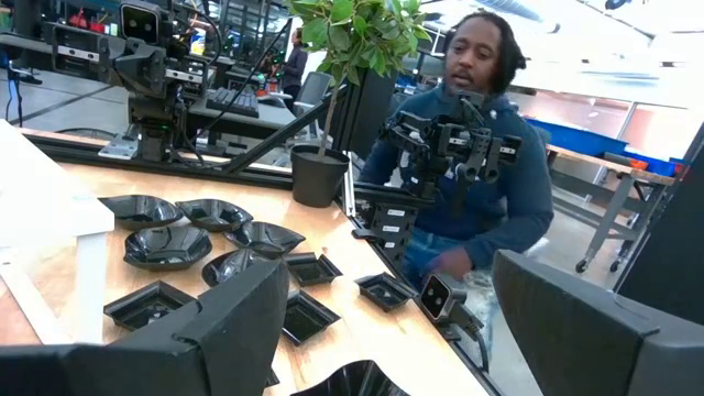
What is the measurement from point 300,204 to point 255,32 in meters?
3.152

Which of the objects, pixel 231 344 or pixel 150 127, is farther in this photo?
pixel 150 127

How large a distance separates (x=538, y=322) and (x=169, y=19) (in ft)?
1.917

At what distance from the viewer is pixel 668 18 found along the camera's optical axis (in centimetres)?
375.9

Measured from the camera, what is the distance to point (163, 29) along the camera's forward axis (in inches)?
19.39

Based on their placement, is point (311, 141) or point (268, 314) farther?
point (311, 141)

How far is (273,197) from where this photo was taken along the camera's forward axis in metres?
0.697

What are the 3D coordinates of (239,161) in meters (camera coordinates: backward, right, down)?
(-0.711, -0.232, -0.082)

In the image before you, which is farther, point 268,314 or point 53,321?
point 53,321

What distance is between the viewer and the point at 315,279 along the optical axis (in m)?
0.435

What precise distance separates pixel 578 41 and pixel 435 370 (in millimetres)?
5009

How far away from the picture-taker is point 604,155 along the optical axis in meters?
2.416

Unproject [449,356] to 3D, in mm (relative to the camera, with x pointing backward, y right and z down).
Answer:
(-382, 102, 167)

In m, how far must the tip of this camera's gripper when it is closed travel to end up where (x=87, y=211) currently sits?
0.192

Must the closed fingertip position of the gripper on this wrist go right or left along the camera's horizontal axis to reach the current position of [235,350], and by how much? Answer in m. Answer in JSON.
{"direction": "left", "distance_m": 0.034}

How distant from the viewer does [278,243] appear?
1.556ft

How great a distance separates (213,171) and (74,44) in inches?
11.46

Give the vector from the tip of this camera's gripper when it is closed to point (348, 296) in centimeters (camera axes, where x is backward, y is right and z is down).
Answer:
(-33.3, -1.9, 9.8)

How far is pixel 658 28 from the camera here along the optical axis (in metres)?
3.860

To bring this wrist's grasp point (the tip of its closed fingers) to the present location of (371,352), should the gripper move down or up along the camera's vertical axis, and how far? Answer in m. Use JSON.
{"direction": "down", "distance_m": 0.132}

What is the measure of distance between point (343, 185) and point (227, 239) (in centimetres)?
30.3

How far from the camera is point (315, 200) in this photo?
0.706m

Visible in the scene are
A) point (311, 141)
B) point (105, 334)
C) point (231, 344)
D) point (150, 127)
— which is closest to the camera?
point (231, 344)

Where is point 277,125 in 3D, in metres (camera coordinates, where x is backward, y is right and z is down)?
(-1.123, -0.245, -0.240)

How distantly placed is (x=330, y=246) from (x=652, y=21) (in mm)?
5088

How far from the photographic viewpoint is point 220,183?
693 millimetres

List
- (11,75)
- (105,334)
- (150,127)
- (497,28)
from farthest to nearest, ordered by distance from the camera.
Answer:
(11,75) > (497,28) > (150,127) > (105,334)
